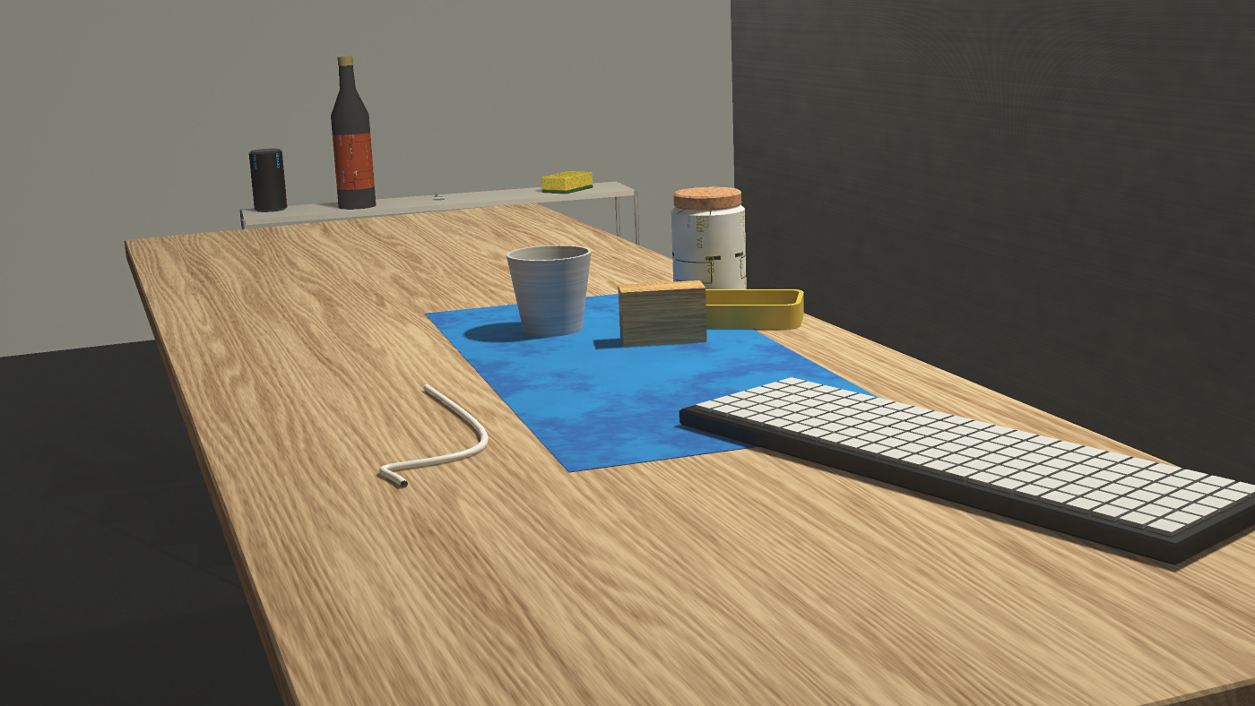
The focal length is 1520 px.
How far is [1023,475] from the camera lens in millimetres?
1022

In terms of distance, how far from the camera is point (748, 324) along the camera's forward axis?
154.2cm

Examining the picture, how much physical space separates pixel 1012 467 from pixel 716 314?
54.6 cm

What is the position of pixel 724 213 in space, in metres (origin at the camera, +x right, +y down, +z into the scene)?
(0.103, -0.148, 1.615)

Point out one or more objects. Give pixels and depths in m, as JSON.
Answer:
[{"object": "jar", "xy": [709, 237], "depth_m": 1.617}]

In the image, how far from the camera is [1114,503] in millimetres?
964

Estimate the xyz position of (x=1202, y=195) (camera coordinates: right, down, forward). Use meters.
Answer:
(0.581, -0.159, 1.541)

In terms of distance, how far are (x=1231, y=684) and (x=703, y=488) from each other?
1.335 feet

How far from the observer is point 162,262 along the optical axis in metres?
2.062

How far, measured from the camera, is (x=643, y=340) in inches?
58.61

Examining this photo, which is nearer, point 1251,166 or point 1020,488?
point 1020,488

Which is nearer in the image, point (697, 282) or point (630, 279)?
point (697, 282)

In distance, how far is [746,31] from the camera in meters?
2.489

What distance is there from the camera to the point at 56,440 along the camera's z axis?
4450 mm

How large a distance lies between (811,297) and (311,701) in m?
1.688

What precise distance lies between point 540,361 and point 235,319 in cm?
42.8

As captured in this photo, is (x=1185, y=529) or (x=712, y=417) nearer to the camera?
(x=1185, y=529)

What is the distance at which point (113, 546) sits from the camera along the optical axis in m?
3.579
